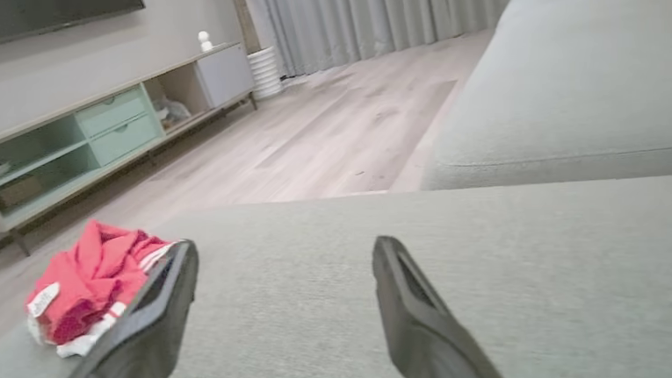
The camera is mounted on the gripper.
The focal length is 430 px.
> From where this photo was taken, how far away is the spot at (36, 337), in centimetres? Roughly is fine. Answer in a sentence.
The spot at (36, 337) appears at a camera distance of 35 centimetres.
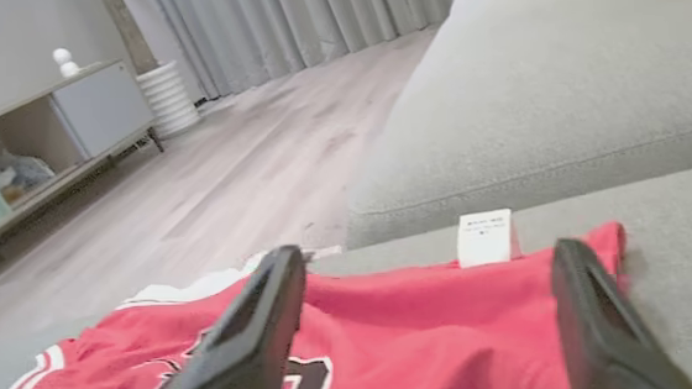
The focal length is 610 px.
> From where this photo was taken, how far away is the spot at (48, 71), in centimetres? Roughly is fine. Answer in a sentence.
The spot at (48, 71) appears at a camera distance of 312 centimetres.
